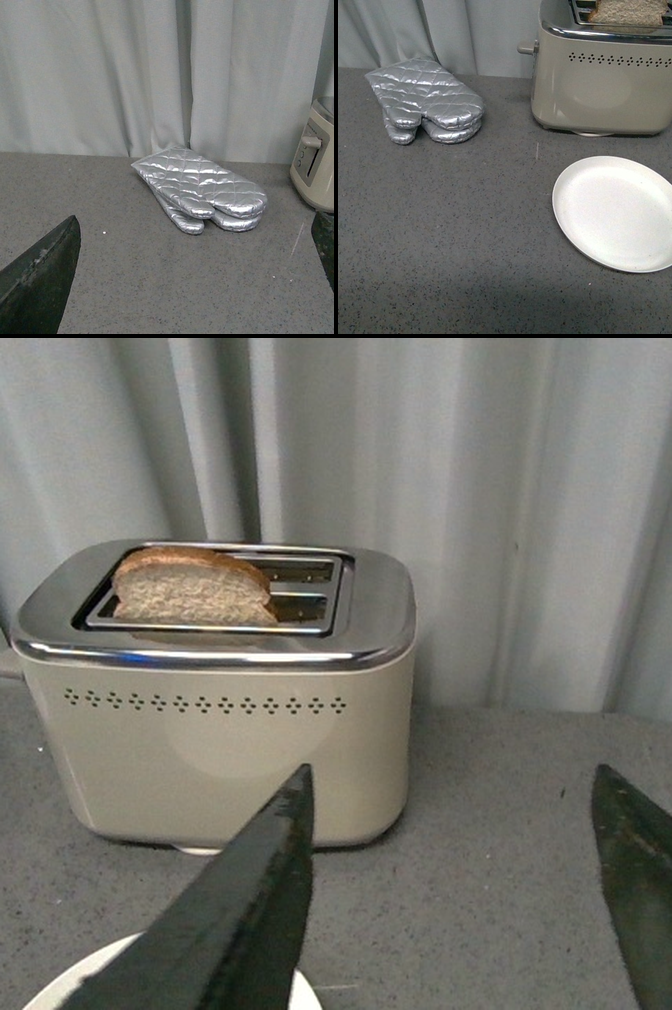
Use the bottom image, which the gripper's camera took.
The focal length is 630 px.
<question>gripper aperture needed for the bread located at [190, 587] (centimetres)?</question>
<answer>About 4.5 cm across.</answer>
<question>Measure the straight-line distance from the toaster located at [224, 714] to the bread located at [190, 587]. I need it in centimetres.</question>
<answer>Looks like 7.8 cm.</answer>
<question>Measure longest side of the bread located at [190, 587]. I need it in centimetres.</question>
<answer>I'd say 9.0 cm.</answer>
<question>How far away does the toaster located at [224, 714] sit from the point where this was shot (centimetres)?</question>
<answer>The camera is 37.6 cm from the toaster located at [224, 714].</answer>
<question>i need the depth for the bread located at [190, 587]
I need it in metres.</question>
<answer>The depth is 0.369 m.</answer>
